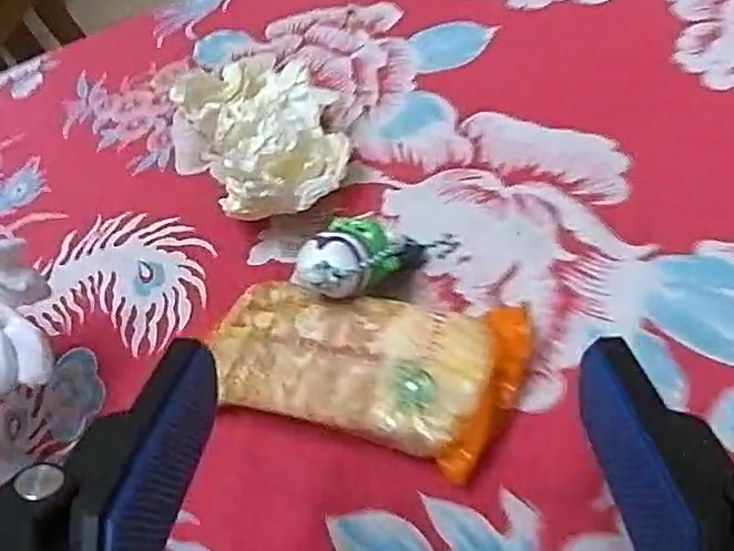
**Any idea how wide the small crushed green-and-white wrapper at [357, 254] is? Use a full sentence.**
The width across the small crushed green-and-white wrapper at [357, 254] works out to 2.3 centimetres.

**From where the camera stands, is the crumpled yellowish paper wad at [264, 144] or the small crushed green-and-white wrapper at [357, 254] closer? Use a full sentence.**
Between the crumpled yellowish paper wad at [264, 144] and the small crushed green-and-white wrapper at [357, 254], the one closer to the camera is the small crushed green-and-white wrapper.

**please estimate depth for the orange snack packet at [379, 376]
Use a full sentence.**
Seen from the camera, the orange snack packet at [379, 376] lies at a depth of 17.3 centimetres.

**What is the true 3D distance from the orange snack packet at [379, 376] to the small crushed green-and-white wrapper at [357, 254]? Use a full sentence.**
The direct distance between the orange snack packet at [379, 376] and the small crushed green-and-white wrapper at [357, 254] works out to 3.5 centimetres.

